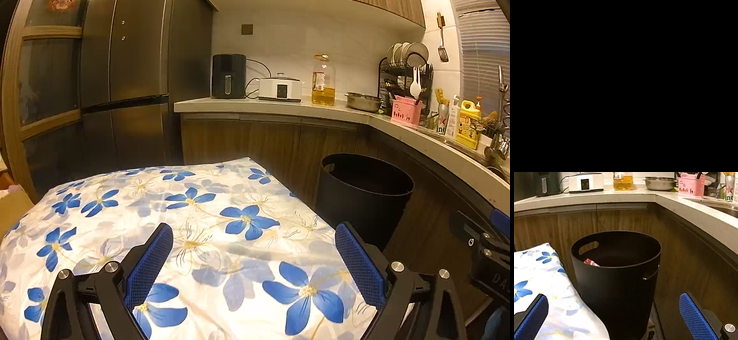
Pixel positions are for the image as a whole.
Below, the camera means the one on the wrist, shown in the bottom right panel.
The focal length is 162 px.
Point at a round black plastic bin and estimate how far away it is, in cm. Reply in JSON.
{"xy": [615, 272], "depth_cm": 30.1}
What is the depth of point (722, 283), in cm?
32.6
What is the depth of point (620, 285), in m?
0.315
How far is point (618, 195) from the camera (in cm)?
86.9
